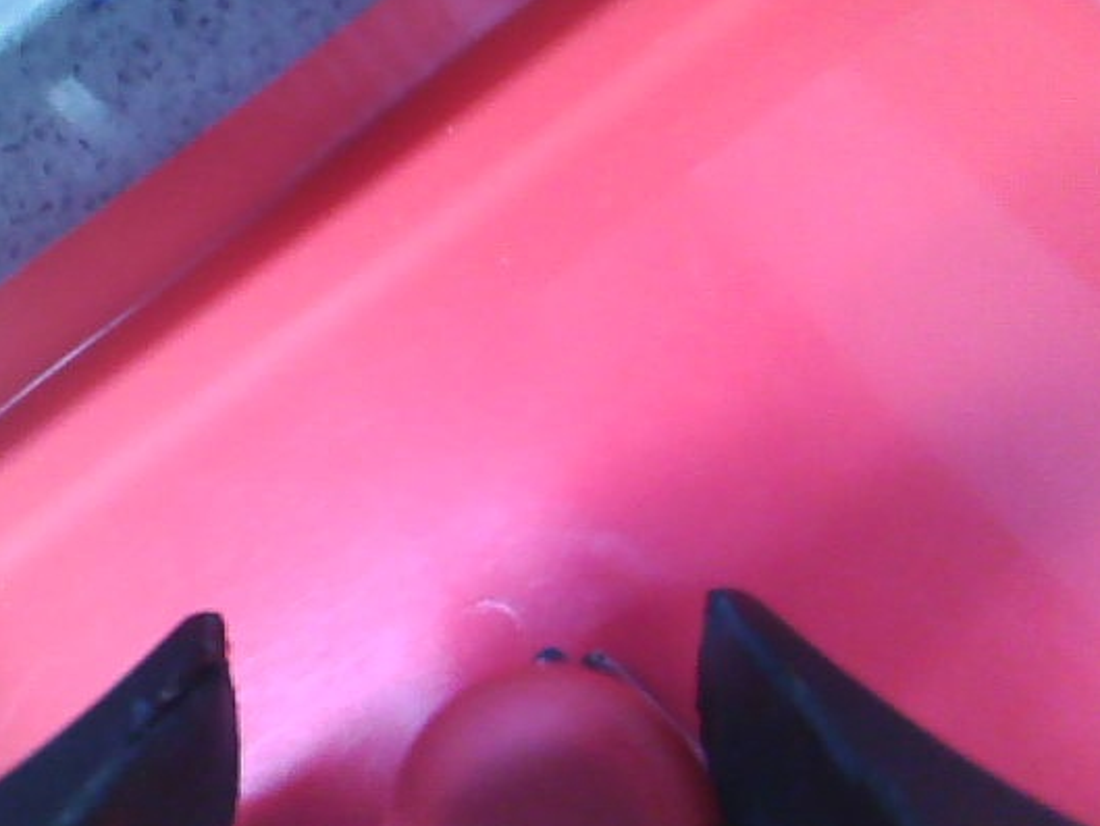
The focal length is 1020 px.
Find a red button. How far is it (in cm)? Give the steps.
Location: (558, 802)
Edge pixels: (398, 784), (710, 784)
Size in the image = 710 - 398 = 312 px
Physical size ≈ 3.4 cm
Distance = focal length * physical size / size in the image = 1020 * 3.4 / 312 = 11.1 cm
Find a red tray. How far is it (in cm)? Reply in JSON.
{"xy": [668, 340], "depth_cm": 20.0}
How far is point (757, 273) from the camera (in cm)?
19.9
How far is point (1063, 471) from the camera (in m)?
0.18
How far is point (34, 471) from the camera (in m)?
0.22
